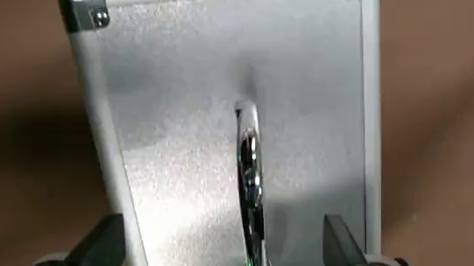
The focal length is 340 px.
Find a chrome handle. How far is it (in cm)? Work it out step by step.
Position in the image: (251, 196)
Endpoints: (240, 209), (263, 207)
Apparent size = sqrt((263 - 240)^2 + (209 - 207)^2) = 23 px
True size ≈ 1.1 cm
Distance = focal length * true size / apparent size = 340 * 1.1 / 23 = 16.3 cm
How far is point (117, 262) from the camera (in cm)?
13.4
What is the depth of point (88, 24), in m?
0.152
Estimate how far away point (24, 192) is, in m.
0.326
